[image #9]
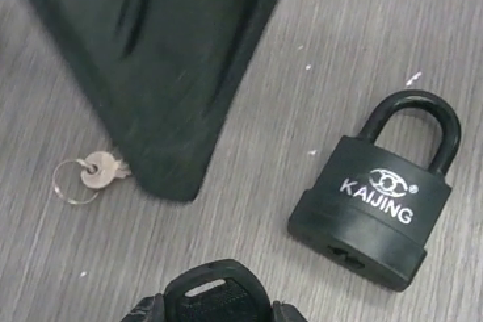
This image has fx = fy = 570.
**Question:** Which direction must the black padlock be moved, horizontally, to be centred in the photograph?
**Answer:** left

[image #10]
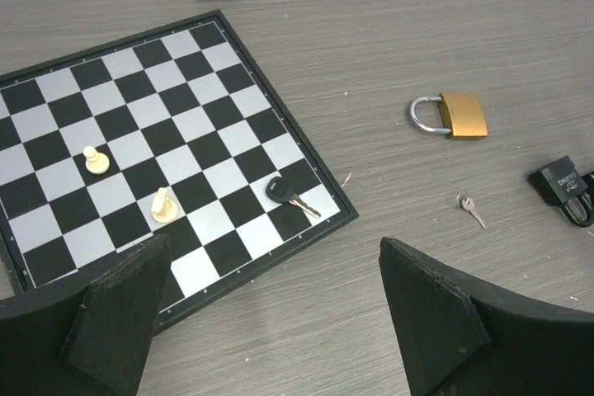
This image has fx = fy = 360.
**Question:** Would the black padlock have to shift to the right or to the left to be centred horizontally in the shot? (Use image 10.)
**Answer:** left

